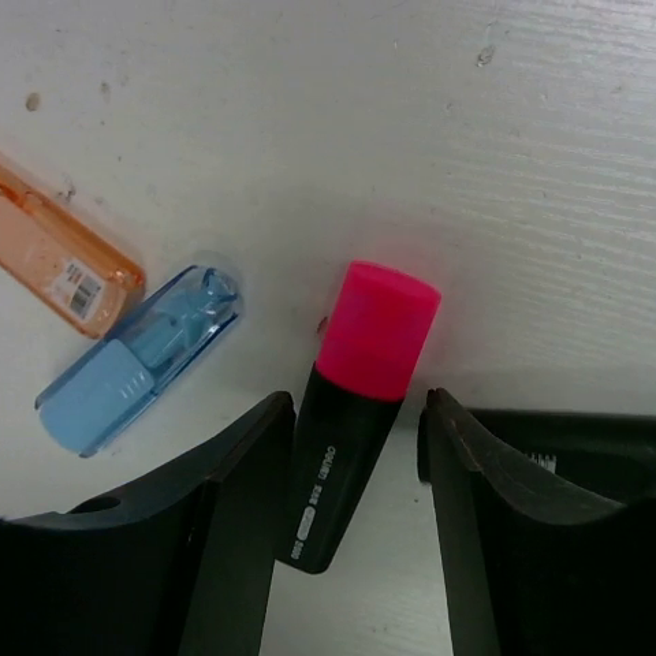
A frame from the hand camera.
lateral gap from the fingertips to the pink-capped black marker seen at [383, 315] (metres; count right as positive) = 0.007
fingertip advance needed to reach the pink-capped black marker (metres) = 0.014
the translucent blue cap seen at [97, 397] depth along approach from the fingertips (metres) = 0.013
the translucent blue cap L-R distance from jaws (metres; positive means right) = -0.084
